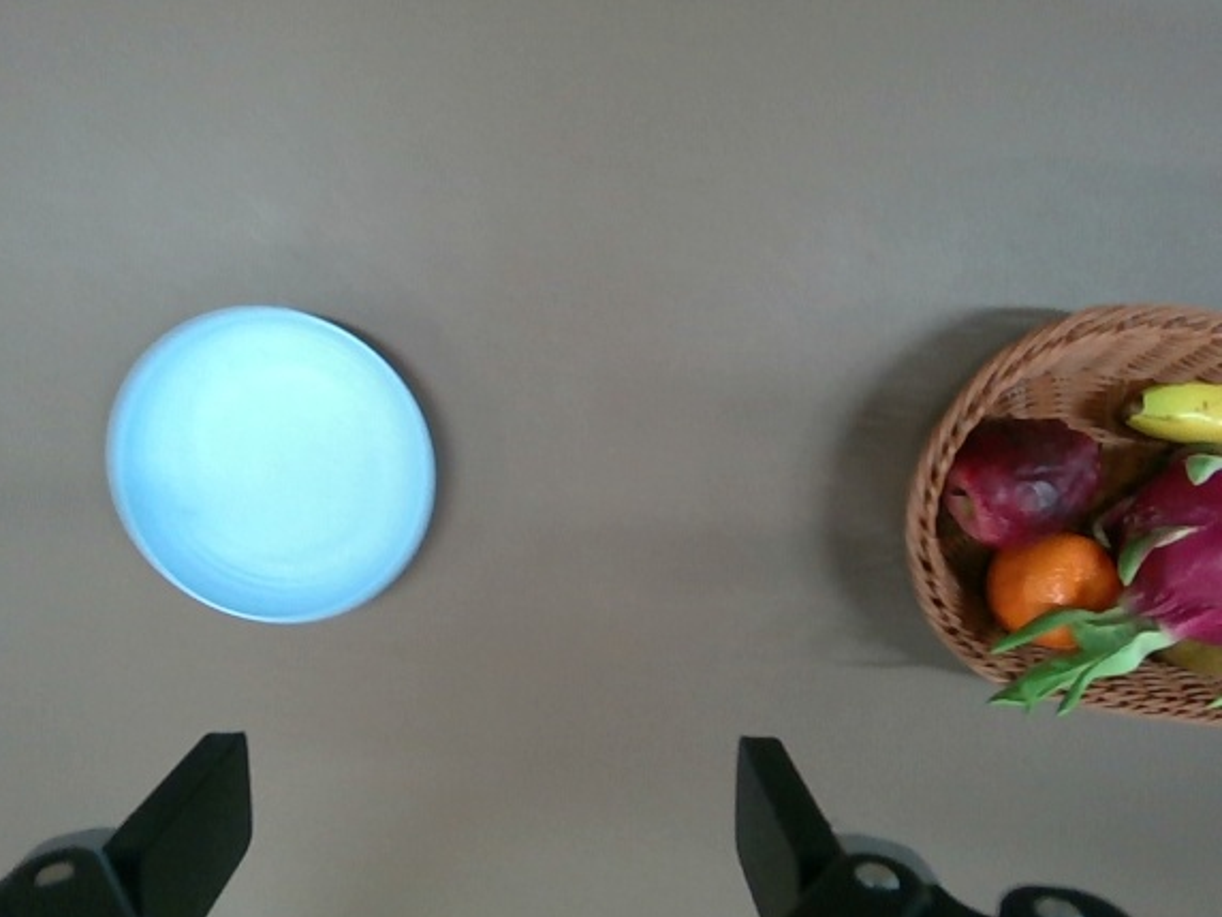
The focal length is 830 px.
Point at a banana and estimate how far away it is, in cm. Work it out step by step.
Pixel: (1182, 413)
Opposite edges: (1172, 385), (1172, 441)
Span in pixels = 441 - 385 = 56 px
Actual span ~ 3.4 cm
Distance from the camera = focal length * actual span / span in pixels = 830 * 3.4 / 56 = 50.4 cm
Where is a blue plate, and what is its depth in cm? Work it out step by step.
Pixel: (270, 452)
Opposite edges: (107, 463), (434, 463)
Span in pixels = 434 - 107 = 327 px
Actual span ~ 20.2 cm
Distance from the camera = focal length * actual span / span in pixels = 830 * 20.2 / 327 = 51.3 cm
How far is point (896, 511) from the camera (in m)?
0.551
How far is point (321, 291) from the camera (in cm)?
51.8
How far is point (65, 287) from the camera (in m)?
0.516
